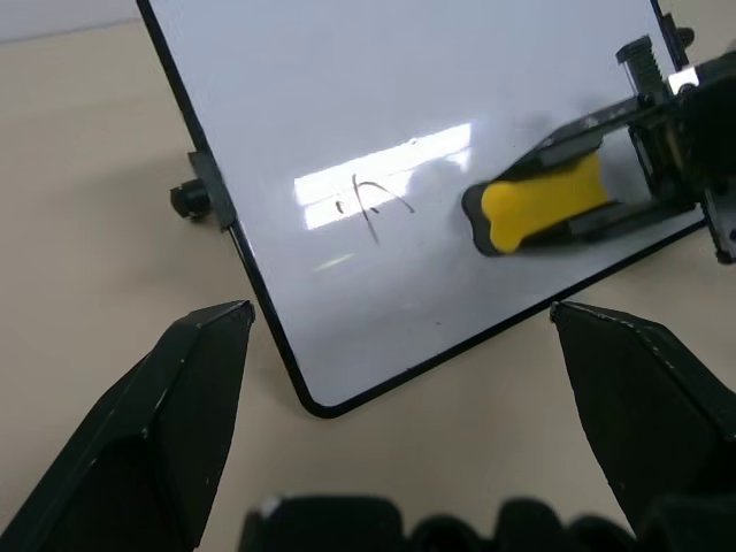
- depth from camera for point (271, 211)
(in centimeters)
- 18.3cm.
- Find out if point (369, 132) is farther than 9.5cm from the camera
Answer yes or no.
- Yes.
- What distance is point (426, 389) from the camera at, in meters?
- 0.206m.
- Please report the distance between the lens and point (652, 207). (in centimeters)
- 19.0cm.
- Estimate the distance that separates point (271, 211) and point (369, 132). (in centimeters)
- 5.6cm.
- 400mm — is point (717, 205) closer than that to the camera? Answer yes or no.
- Yes.
